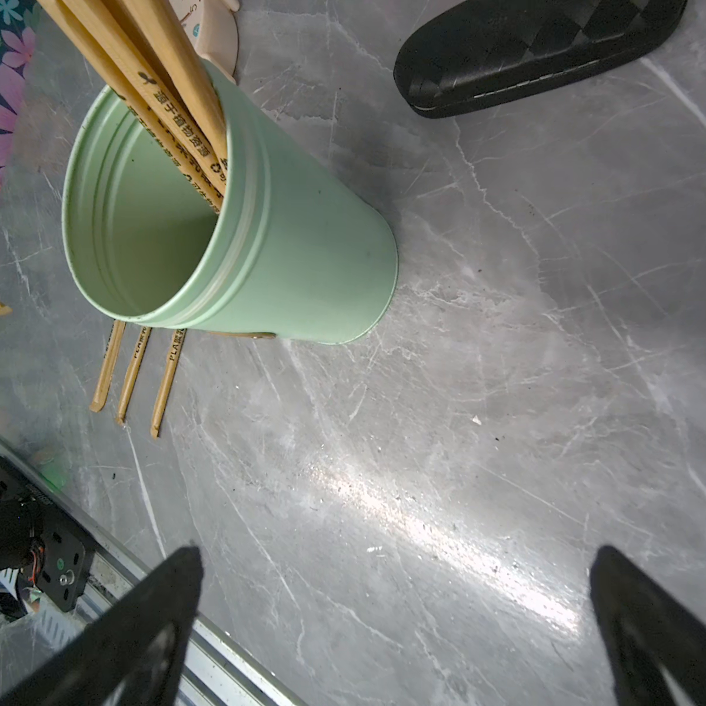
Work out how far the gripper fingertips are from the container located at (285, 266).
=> 12.2 cm
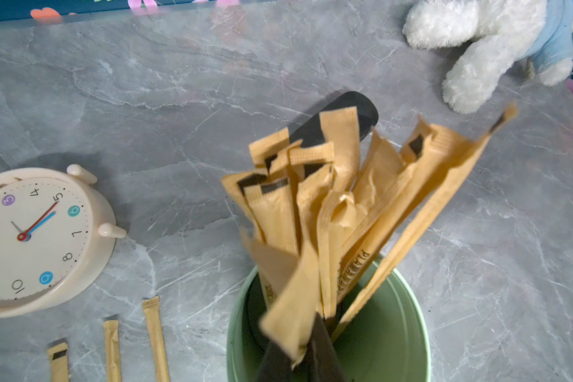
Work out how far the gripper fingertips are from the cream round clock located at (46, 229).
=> 27.4 cm
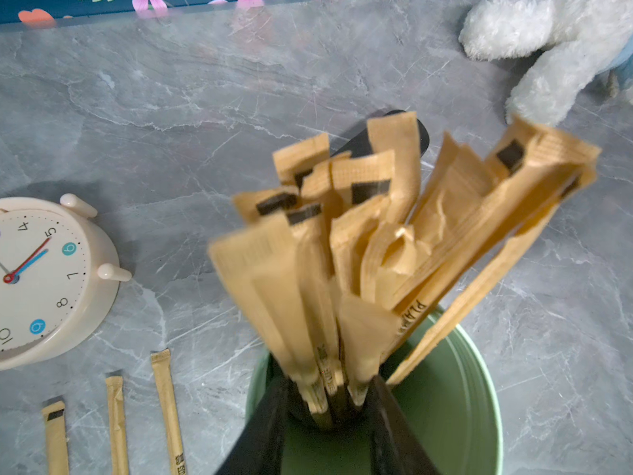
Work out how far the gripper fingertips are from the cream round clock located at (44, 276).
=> 25.9 cm
